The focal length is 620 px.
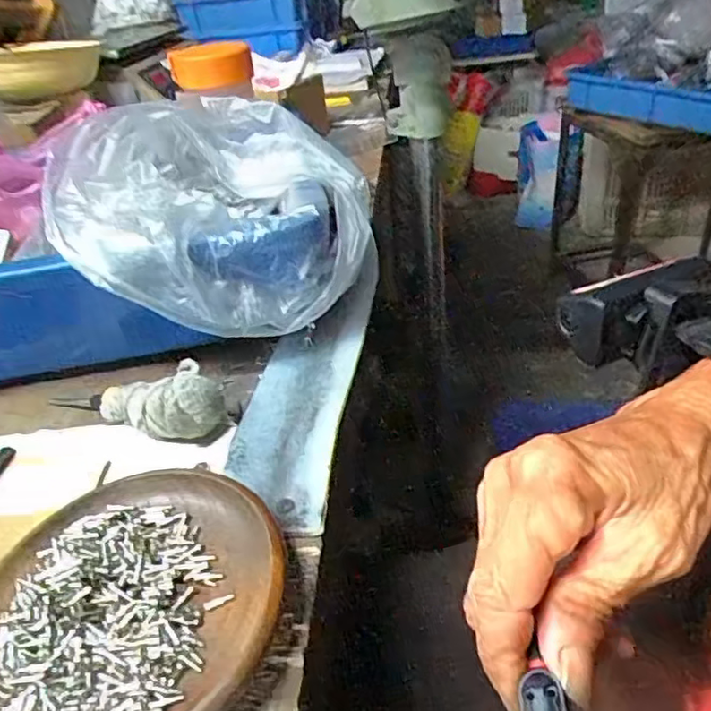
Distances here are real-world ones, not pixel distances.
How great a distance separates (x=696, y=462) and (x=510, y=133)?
2190 mm

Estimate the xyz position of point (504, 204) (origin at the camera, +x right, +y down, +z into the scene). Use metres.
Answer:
(0.512, -0.518, 2.130)

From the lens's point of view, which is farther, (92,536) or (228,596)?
(92,536)

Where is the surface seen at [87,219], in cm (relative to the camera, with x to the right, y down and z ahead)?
(-14.1, -7.1, 32.7)

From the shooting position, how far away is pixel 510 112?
2.169 metres

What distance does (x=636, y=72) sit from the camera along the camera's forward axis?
127.4 centimetres

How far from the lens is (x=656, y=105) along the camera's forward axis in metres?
1.227

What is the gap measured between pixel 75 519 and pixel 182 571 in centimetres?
5.4

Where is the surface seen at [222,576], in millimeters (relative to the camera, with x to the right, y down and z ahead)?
(-50, 82, 232)

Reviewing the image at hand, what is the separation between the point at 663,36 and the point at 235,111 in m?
1.169

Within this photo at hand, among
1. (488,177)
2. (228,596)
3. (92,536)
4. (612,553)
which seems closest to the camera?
(612,553)

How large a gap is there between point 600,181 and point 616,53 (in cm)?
69.3

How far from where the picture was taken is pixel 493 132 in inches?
84.06

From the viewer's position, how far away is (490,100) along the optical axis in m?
2.131

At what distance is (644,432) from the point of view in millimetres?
205

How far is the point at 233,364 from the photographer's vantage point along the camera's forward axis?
1.217ft

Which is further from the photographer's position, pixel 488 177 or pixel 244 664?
pixel 488 177

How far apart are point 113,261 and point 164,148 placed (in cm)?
12.1

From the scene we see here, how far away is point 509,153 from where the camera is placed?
7.123 ft

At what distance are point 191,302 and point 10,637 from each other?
170 mm

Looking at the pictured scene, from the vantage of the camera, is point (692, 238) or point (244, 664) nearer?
point (244, 664)

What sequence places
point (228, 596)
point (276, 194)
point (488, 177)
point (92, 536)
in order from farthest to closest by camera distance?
1. point (488, 177)
2. point (276, 194)
3. point (92, 536)
4. point (228, 596)

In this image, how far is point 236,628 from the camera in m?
0.212
